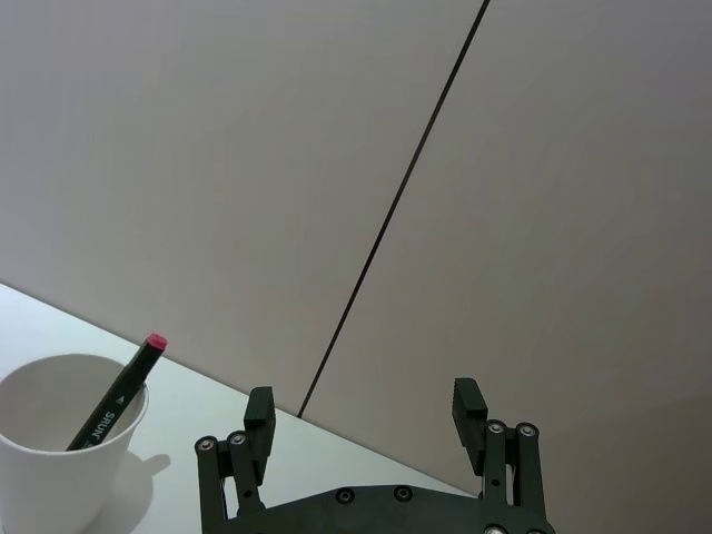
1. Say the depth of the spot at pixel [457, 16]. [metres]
0.326 m
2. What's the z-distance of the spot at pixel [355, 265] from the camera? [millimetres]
413 mm
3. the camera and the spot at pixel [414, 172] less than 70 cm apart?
yes
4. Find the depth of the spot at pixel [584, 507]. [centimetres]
46.1 cm
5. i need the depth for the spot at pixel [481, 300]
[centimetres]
40.1 cm
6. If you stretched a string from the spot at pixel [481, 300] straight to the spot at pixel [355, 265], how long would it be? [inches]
4.7 in
